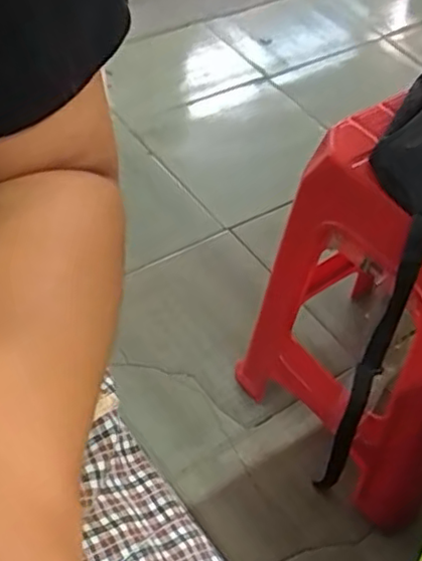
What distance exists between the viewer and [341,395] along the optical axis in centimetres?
85.0

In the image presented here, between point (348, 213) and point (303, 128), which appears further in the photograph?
point (303, 128)

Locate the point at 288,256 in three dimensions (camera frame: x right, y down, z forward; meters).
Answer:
(0.103, -0.029, 0.867)

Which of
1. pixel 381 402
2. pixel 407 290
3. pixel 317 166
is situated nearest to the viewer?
pixel 407 290

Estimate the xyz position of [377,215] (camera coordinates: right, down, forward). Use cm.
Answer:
(17.5, -6.7, 69.3)

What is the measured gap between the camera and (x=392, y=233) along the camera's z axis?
2.240 ft

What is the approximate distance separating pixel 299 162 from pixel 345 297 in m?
0.502

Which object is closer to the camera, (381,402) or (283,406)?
(381,402)

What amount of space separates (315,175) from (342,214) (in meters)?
0.064

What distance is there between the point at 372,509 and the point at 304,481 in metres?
0.112

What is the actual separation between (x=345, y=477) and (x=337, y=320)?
31.7 cm

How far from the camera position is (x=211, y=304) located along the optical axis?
49.86 inches

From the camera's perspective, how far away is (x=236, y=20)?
186.1 centimetres

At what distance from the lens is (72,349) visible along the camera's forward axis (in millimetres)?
225

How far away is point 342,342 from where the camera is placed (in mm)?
1165

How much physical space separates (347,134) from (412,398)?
0.321 meters

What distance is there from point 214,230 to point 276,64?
59.0 cm

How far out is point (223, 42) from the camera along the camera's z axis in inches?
69.95

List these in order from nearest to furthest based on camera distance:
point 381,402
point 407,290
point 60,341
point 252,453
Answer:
1. point 60,341
2. point 407,290
3. point 381,402
4. point 252,453

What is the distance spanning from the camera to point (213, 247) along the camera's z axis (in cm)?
134.5

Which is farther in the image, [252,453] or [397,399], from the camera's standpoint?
[252,453]

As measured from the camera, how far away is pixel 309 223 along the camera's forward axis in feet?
2.640

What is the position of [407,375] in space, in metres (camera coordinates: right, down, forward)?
(0.229, 0.110, 0.739)
